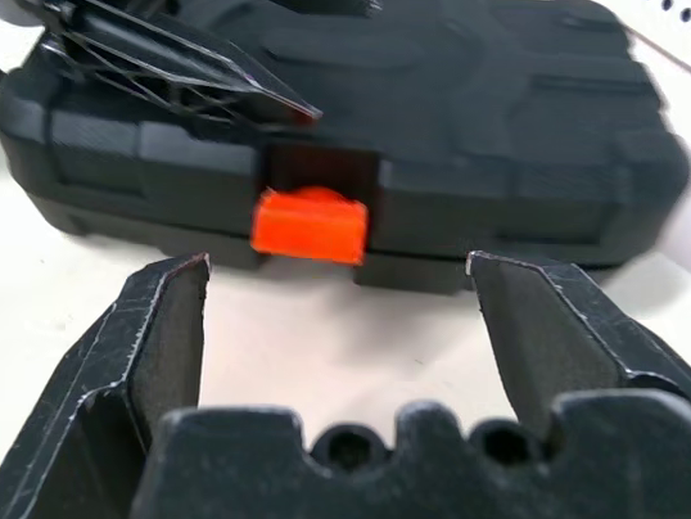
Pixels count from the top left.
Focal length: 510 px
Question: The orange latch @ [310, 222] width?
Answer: 3.3 centimeters.

